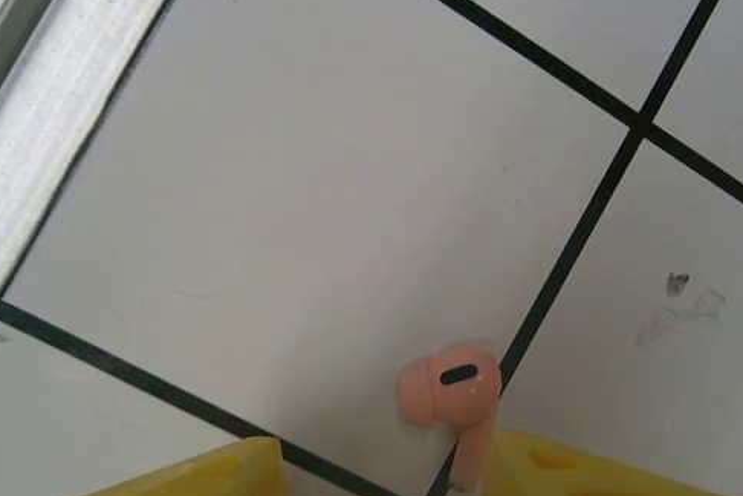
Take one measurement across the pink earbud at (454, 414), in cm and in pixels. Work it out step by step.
Actual span ≈ 2.1 cm
Endpoints: (397, 403), (493, 422)
Span in the image = sqrt((493 - 397)^2 + (422 - 403)^2) = 98 px
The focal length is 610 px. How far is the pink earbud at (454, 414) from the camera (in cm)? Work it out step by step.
Distance from the camera = focal length * actual span / span in the image = 610 * 2.1 / 98 = 13.1 cm
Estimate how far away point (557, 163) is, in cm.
13.3
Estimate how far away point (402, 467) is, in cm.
13.1
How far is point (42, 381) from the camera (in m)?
0.12
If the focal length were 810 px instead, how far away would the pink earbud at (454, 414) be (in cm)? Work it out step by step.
Distance from the camera = focal length * actual span / span in the image = 810 * 2.1 / 98 = 17.4 cm
